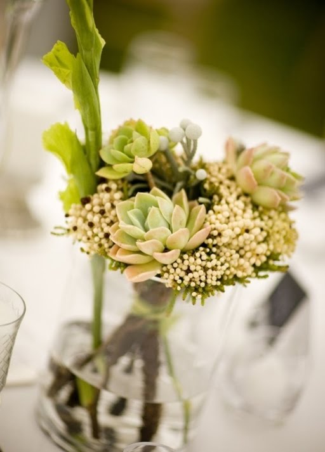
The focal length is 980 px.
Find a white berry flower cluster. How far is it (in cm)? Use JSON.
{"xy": [232, 240], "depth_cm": 65.2}
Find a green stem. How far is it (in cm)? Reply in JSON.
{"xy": [178, 390], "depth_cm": 72.4}
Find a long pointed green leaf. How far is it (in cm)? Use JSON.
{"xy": [88, 111], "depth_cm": 65.1}
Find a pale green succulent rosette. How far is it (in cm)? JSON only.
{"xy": [156, 231], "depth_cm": 62.3}
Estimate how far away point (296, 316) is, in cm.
88.4
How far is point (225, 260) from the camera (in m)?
0.649
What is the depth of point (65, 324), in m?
0.762
